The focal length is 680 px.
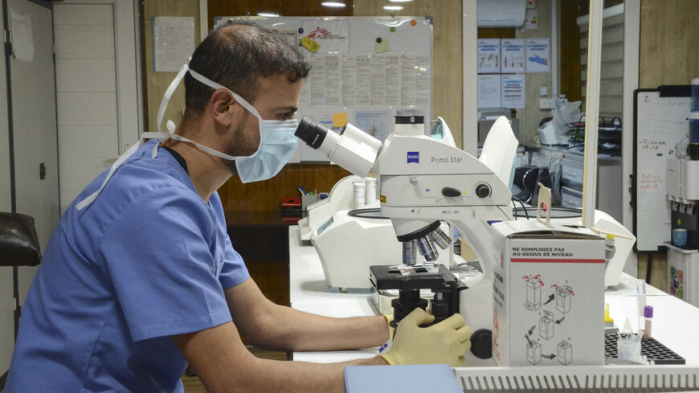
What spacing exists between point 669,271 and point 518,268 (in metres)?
3.73

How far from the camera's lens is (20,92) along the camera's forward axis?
3578 millimetres

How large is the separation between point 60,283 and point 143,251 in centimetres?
19

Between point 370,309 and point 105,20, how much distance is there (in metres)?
3.00

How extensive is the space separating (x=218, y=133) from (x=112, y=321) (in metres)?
0.43

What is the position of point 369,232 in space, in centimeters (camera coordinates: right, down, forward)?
(6, 11, 213)

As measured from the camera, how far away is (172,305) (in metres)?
1.13

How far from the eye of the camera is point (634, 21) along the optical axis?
4270mm

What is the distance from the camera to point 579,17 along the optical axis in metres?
4.49

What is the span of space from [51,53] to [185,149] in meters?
3.16

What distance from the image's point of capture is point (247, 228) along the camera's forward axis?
12.8ft

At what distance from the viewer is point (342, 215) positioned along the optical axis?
227 cm

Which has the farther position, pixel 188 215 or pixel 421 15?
pixel 421 15

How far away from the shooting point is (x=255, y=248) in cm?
407

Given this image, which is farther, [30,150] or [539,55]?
[539,55]

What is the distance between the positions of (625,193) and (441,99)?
134 centimetres

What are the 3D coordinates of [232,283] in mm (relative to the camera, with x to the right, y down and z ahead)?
(-277, 206, 1611)

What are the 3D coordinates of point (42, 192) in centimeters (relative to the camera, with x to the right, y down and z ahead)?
(-178, -2, 393)

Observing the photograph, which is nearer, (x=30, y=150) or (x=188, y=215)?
(x=188, y=215)

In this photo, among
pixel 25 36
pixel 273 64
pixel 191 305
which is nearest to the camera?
pixel 191 305

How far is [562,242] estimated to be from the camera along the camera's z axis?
1066mm

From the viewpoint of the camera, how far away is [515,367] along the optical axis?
1.08 meters

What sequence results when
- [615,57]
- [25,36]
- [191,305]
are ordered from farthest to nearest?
[615,57], [25,36], [191,305]
